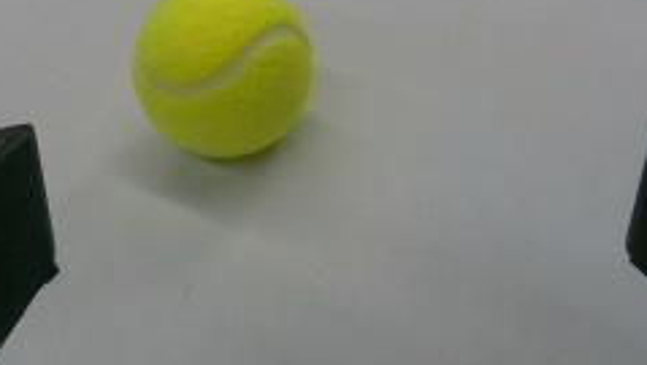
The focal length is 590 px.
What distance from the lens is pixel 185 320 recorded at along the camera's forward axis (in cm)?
17.8

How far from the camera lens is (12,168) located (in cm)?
7.8

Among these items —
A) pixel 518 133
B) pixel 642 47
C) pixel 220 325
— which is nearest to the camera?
pixel 220 325

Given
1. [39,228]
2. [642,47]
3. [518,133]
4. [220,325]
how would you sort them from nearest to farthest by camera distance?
[39,228] → [220,325] → [518,133] → [642,47]

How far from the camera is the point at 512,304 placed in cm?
17.8

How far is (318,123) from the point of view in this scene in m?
0.242

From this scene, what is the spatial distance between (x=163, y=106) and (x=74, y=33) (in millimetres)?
145

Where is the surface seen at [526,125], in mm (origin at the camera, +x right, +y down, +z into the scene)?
(80, -23, 236)

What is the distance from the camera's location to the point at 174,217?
0.207 metres

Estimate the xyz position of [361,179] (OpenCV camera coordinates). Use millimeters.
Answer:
(14, -1, 218)

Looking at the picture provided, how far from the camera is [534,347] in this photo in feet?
0.552

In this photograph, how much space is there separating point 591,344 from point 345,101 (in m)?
0.133

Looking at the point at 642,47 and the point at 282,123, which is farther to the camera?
the point at 642,47

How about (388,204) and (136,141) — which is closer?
(388,204)

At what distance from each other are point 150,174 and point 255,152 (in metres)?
0.041

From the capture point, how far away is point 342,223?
0.203m

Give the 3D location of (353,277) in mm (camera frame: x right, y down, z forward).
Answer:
(9, 29, 187)

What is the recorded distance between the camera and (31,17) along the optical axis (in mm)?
318

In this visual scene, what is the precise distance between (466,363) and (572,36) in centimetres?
18.4

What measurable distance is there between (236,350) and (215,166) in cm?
7.9

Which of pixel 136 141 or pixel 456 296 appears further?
pixel 136 141

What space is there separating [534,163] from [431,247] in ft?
0.188

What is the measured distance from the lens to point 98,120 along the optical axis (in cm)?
25.0
